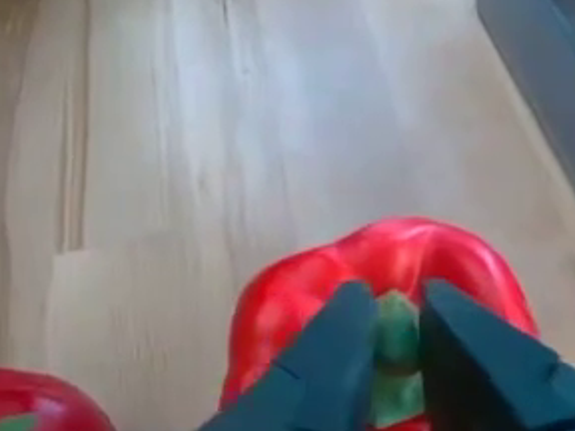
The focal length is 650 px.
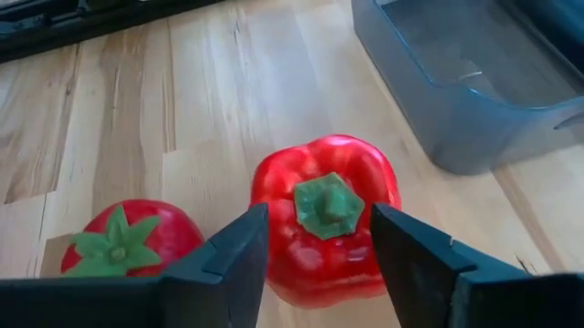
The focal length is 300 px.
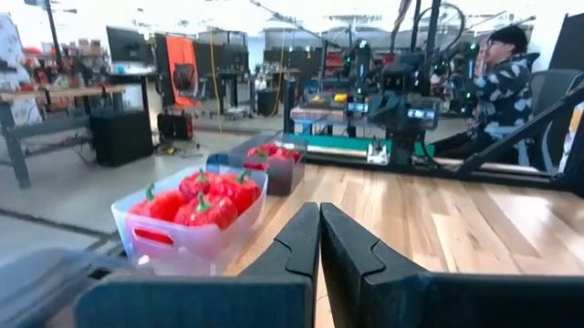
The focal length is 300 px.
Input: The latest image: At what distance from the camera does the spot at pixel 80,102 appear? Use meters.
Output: ~3.539m
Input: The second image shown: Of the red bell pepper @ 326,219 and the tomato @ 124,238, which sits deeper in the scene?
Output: the tomato
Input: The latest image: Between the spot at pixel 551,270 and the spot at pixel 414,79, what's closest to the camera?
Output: the spot at pixel 551,270
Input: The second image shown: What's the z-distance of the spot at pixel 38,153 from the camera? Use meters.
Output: ~0.252m
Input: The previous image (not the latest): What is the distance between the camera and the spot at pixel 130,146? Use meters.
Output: ~0.241m
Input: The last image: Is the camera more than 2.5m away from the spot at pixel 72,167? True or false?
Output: true
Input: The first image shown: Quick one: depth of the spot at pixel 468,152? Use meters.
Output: ~0.232m
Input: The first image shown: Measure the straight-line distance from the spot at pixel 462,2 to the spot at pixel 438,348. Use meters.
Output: ~0.222m
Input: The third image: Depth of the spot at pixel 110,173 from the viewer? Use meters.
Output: ~3.160m
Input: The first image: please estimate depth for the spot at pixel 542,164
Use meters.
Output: ~0.223m
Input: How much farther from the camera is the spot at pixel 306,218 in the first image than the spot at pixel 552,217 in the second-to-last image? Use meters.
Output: 0.059m
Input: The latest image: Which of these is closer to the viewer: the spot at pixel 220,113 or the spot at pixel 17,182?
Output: the spot at pixel 17,182
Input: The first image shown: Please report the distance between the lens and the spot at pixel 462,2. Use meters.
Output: ~0.273m
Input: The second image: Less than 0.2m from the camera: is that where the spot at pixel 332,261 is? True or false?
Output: true
